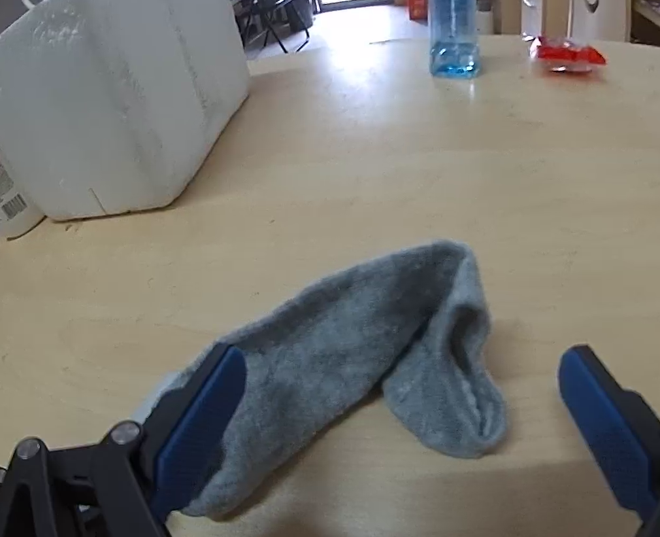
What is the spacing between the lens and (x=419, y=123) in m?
0.256

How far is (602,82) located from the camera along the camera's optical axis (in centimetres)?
25.2

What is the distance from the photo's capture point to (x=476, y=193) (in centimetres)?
20.1

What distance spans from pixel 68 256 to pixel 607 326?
1.101 ft

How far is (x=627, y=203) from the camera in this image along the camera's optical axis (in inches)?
6.73

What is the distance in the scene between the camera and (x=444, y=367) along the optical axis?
117 mm

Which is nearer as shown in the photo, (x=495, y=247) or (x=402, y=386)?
(x=402, y=386)

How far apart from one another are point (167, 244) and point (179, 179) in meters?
0.049

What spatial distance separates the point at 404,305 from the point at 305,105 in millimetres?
238

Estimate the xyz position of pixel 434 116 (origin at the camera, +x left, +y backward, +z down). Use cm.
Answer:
(-7.1, -25.9, -10.6)

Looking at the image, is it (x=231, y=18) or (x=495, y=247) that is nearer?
(x=495, y=247)

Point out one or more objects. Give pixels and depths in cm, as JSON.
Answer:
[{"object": "grey sock", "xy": [349, 366], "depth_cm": 13.4}, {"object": "white foam box", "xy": [120, 85], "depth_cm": 18.9}]

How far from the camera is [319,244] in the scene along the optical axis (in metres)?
0.203

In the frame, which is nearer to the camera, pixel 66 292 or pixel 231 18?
pixel 66 292

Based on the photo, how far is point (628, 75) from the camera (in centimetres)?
25.4

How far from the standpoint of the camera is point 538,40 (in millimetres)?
286

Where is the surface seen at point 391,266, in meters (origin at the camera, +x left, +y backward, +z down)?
(-0.018, -0.118, -0.001)

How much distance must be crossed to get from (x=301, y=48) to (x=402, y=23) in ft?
2.612
